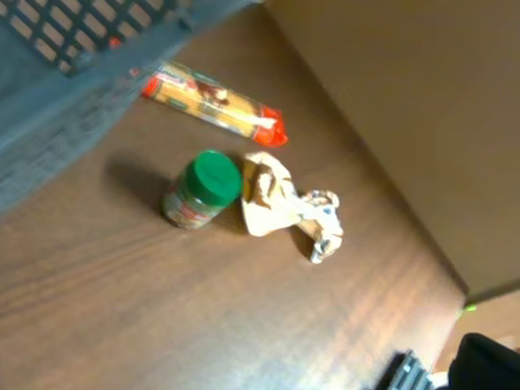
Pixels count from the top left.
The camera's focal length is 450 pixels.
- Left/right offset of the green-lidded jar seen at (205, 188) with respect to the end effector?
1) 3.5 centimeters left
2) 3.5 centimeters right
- 1
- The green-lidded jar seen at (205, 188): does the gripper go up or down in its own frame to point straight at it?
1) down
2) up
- 1
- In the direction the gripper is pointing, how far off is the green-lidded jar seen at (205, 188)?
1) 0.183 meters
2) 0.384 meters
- 2
